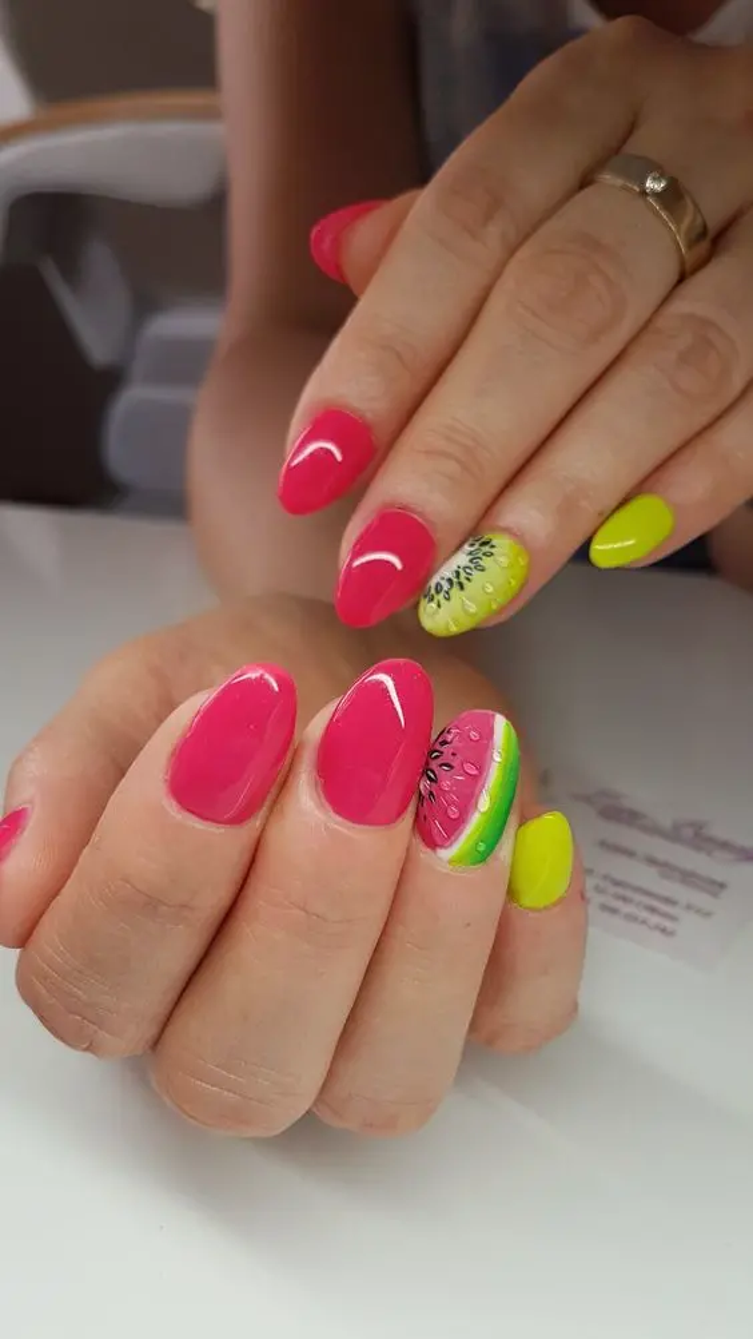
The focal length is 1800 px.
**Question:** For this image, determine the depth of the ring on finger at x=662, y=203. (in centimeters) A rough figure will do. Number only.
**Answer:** 25

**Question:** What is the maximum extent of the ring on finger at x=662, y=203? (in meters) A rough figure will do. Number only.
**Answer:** 0.02

